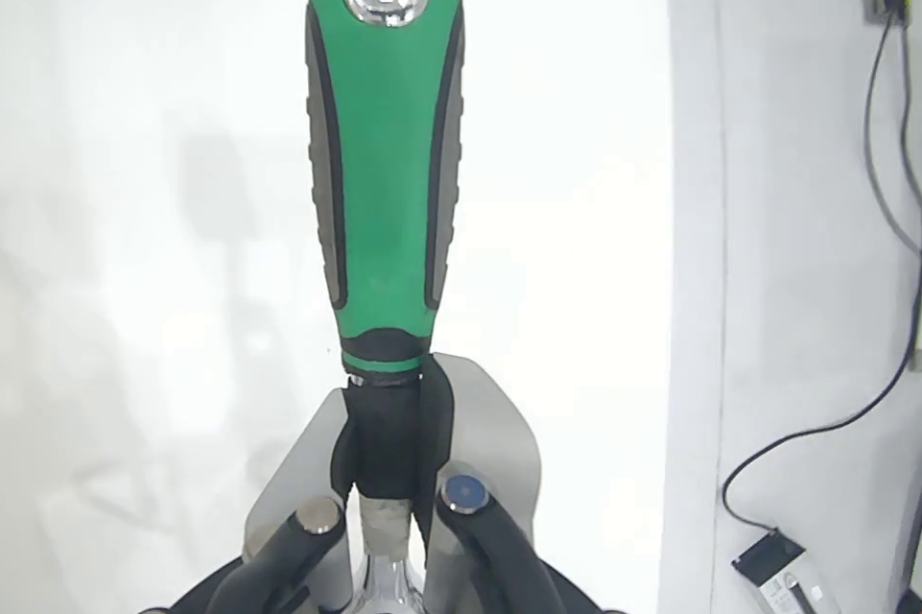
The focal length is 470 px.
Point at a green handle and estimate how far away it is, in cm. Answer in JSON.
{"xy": [383, 55], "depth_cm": 7.5}
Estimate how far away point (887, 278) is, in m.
0.794
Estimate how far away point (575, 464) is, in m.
0.232
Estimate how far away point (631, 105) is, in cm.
19.2
